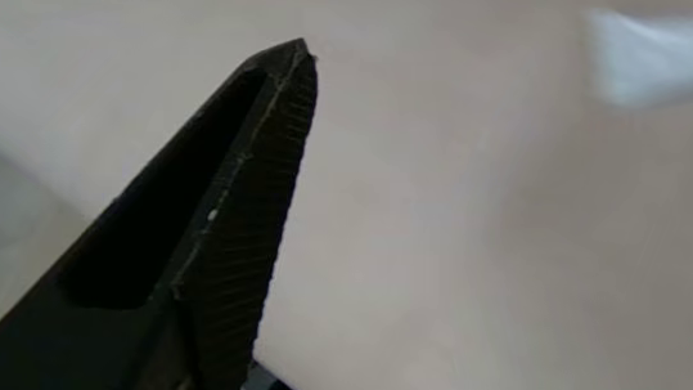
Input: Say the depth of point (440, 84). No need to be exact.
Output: 7 inches.
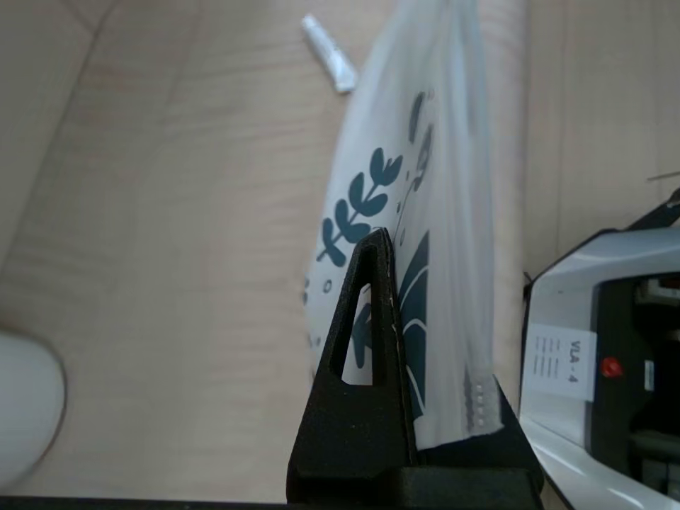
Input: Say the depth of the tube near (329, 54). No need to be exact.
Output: 13 inches.
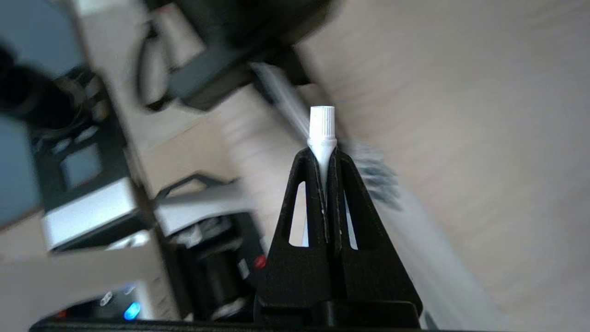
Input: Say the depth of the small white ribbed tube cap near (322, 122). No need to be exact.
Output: 5 inches.
